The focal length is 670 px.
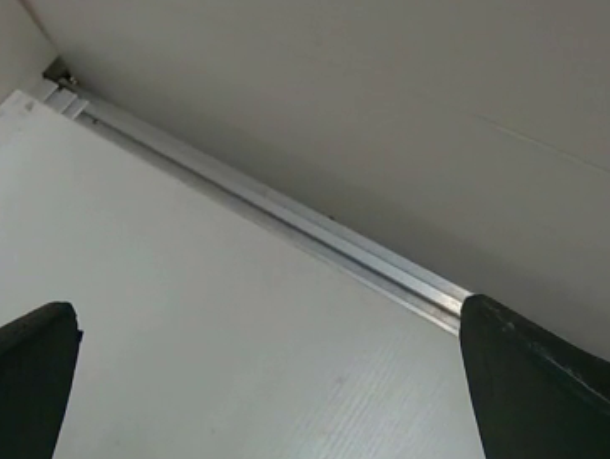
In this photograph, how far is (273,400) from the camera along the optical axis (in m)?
0.441

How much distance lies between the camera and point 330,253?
49.7cm

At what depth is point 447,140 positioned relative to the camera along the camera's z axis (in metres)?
0.359

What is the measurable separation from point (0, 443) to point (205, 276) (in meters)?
0.388

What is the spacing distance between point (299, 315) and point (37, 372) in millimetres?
347

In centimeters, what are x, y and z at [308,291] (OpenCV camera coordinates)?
(0.2, 4.4, 47.4)

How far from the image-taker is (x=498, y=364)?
12.3 cm

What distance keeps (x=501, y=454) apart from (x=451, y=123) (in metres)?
0.247

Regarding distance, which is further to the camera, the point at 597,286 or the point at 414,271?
the point at 414,271

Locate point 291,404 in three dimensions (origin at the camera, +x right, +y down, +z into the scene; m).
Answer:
(-0.009, 0.115, 0.438)

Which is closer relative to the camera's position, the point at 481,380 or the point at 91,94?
the point at 481,380

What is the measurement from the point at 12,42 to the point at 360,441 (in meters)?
0.473

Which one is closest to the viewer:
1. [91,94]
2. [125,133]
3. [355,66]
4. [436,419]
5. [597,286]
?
[355,66]

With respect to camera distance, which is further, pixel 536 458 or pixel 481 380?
pixel 481 380

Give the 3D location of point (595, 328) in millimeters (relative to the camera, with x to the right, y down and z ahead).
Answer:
(187, 64, 429)

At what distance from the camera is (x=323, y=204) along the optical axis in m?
0.537

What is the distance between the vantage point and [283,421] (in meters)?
0.433

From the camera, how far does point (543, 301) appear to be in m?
0.442

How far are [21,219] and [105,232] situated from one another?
84mm

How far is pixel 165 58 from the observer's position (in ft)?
1.629

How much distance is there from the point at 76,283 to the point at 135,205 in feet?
0.254

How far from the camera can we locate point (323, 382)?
441mm

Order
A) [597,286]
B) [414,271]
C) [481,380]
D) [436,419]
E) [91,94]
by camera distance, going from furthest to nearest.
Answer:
[91,94] → [414,271] → [436,419] → [597,286] → [481,380]
